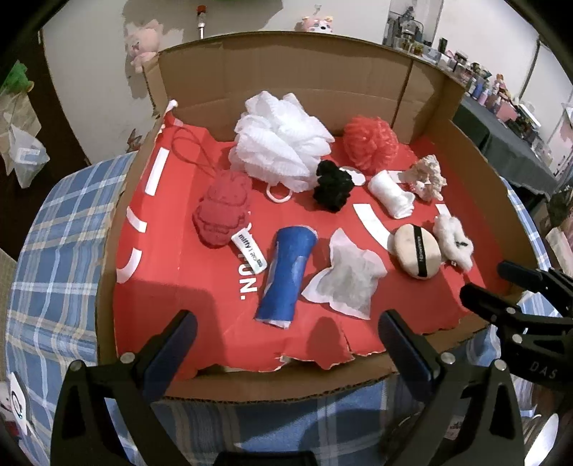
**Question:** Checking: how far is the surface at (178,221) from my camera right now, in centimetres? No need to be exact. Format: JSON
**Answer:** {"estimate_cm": 16}

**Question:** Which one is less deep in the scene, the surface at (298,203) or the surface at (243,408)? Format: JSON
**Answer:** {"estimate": "surface at (243,408)"}

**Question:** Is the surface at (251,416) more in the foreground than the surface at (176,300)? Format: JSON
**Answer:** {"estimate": true}

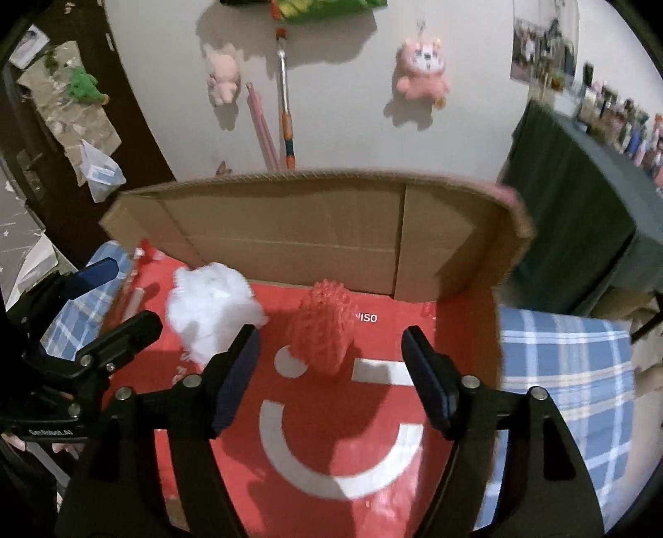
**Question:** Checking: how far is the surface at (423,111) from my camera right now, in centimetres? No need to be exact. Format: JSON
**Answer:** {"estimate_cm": 79}

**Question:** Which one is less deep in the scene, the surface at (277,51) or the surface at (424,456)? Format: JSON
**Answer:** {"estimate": "surface at (424,456)"}

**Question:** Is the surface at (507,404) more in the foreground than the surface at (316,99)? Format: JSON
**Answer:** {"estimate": true}

